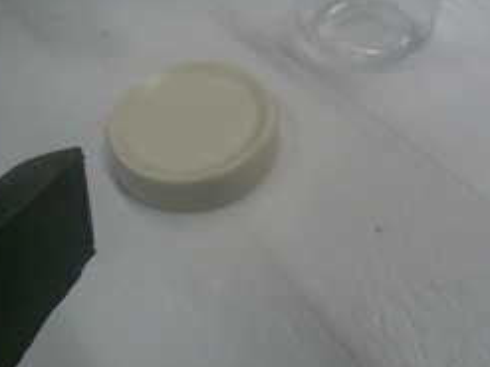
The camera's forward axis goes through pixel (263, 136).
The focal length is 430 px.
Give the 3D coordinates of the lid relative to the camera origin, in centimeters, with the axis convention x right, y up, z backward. (-3.2, 0.0, -20.1)
